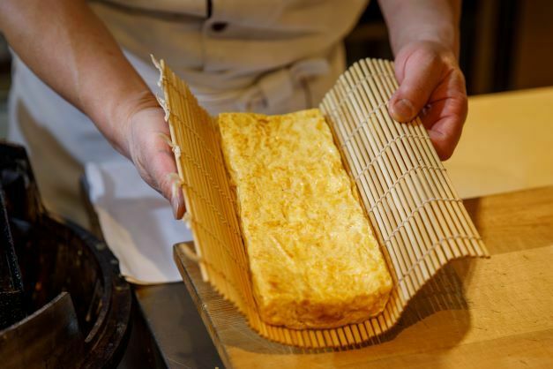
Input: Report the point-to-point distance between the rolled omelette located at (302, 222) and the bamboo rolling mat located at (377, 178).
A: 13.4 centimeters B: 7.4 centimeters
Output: B
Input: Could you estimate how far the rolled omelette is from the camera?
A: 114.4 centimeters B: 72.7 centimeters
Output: B
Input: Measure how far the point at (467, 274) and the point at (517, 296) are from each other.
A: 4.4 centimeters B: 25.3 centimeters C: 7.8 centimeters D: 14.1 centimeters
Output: A
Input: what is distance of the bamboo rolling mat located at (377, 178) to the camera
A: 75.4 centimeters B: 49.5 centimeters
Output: A
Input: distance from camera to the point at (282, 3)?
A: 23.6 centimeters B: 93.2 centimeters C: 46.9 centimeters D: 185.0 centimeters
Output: B
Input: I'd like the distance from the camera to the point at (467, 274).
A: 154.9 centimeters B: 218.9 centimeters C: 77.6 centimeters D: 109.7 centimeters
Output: C
